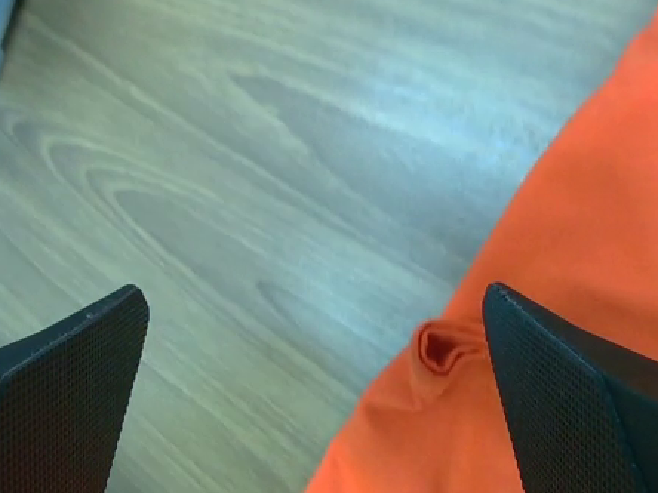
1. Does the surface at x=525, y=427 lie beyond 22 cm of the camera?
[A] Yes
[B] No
[B]
